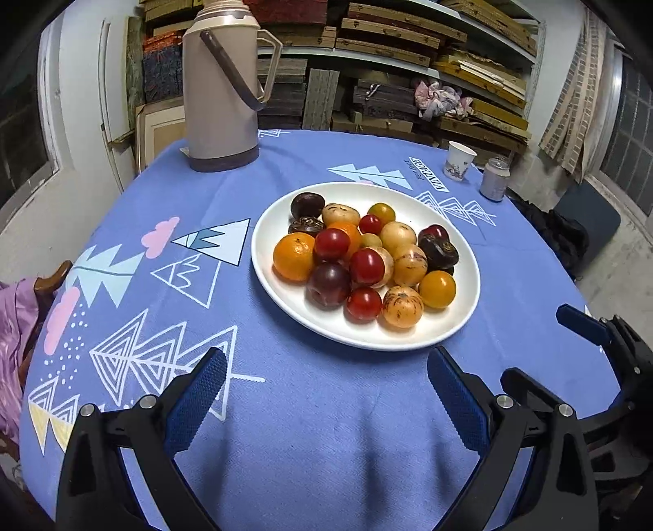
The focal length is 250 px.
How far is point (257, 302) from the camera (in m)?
0.241
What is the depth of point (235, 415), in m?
0.165
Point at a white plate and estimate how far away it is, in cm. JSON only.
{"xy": [434, 327], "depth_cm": 22.4}
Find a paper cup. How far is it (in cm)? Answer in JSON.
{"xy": [459, 159], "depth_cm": 48.4}
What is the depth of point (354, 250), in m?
0.250
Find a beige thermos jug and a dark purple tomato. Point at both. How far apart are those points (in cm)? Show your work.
Beige thermos jug: pixel (223, 100), depth ≈ 33.5 cm
Dark purple tomato: pixel (329, 281), depth ≈ 21.4 cm
Gap in the image plane ≈ 36.8 cm
Depth gap = 33.5 - 21.4 = 12.1 cm
Straight-line distance = sqrt(gap in the image plane^2 + depth gap^2) = sqrt(36.8^2 + 12.1^2) = 38.7 cm
